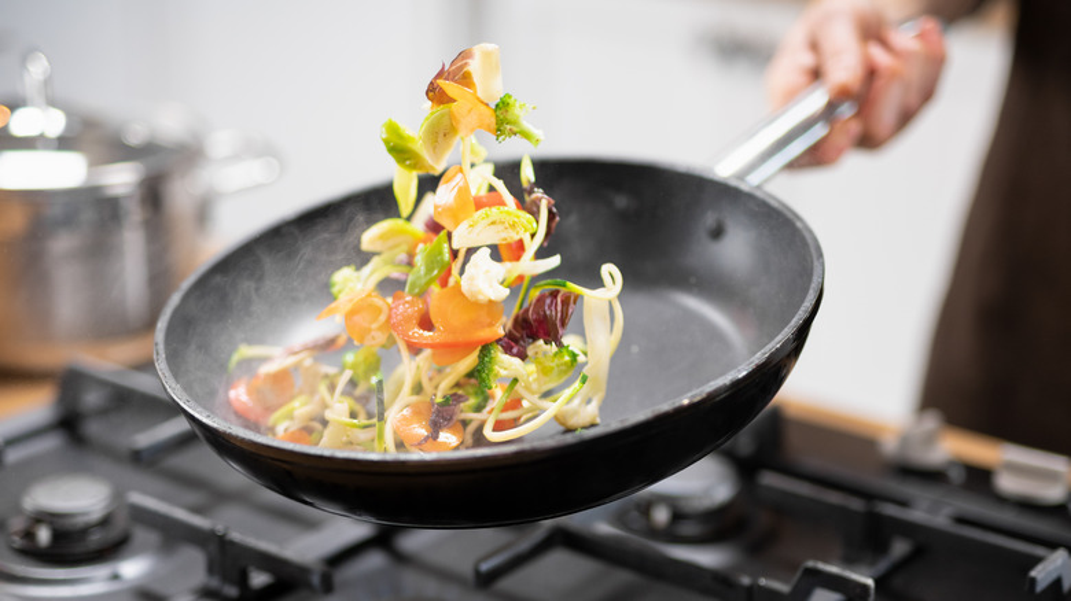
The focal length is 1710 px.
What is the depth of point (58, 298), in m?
1.030
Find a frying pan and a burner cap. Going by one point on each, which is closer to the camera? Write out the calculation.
Frying pan: pixel (661, 368), depth ≈ 77.1 cm
Burner cap: pixel (689, 504), depth ≈ 86.3 cm
Depths: 77.1 < 86.3
Answer: frying pan
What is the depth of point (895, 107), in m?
0.961
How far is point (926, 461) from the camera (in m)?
0.924
